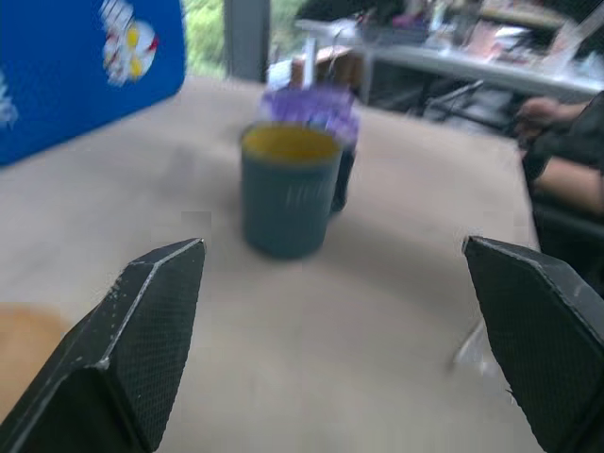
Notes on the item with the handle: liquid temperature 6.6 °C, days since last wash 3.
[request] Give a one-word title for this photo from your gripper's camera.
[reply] Mug
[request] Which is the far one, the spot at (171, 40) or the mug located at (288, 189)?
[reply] the spot at (171, 40)
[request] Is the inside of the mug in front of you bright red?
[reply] No, it's yellow.
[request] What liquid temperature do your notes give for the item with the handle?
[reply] 6.6 °C
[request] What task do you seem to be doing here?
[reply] I seem to be reaching towards an object on the table with my gripper open, perhaps to pick it up.
